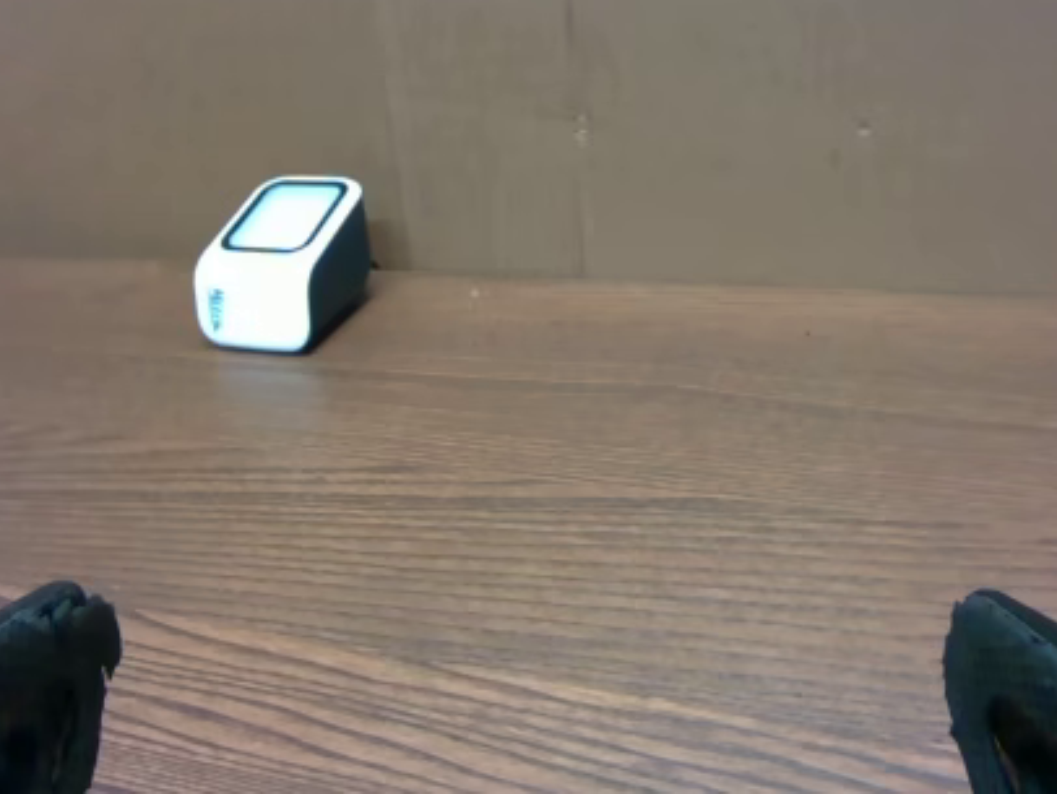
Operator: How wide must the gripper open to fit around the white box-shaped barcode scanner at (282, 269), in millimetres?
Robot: around 116 millimetres
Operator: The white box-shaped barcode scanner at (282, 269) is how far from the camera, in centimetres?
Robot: around 55.3 centimetres
